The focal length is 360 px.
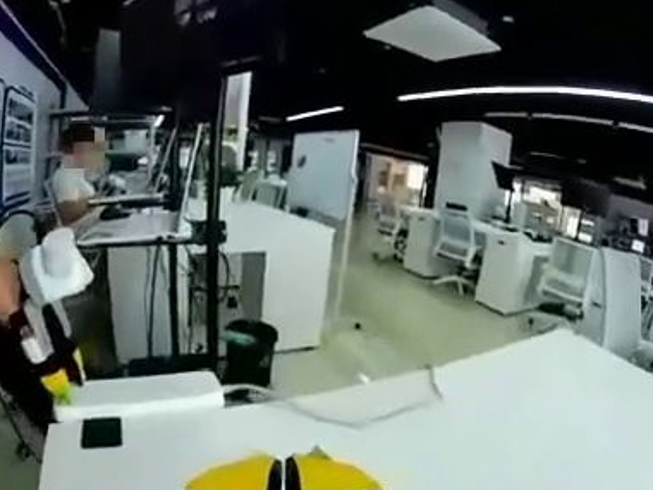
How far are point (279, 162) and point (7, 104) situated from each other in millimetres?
3782

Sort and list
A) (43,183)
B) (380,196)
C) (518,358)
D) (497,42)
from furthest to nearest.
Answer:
(380,196), (43,183), (497,42), (518,358)

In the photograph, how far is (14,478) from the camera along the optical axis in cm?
72.1

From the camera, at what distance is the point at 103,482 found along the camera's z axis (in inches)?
9.68

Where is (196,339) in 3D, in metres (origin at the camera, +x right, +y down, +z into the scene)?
(-0.793, 0.573, 2.067)

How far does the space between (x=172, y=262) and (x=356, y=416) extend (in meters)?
1.153

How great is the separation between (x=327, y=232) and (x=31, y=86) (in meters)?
3.569

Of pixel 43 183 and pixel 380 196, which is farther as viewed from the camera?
pixel 380 196

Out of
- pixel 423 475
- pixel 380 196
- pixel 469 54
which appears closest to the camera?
pixel 423 475

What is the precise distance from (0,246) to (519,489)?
359.7 centimetres

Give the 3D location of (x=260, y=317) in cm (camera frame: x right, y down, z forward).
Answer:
(-36.5, 39.8, 195.4)

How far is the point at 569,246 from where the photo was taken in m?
2.807

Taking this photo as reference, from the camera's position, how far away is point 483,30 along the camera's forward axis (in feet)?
8.225

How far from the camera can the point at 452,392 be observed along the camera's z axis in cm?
51.7

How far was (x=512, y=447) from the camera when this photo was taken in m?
0.388

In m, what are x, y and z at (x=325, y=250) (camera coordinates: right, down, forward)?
(-0.005, 0.028, 2.028)

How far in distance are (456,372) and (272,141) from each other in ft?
16.392

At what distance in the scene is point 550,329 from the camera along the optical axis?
9.727ft

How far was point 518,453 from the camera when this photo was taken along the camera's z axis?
1.240 ft

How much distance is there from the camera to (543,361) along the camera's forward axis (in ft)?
2.152

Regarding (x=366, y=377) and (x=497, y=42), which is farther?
(x=497, y=42)

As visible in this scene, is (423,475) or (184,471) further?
(423,475)
